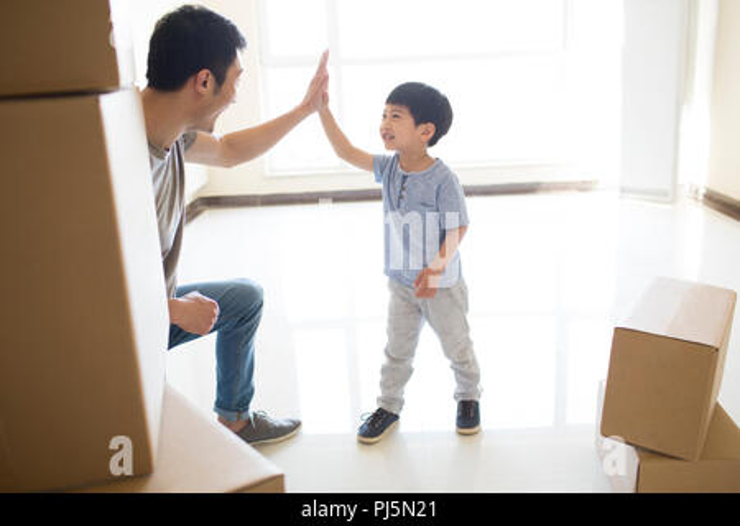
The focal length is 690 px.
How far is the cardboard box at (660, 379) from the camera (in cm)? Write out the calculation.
Edges: (682, 279), (648, 450)
Real span ≈ 35.0 cm
Apparent span = √((682 - 648)² + (450 - 279)²) = 174 px
Depth = focal length · real span / apparent span = 690 · 35.0 / 174 = 138.8 cm
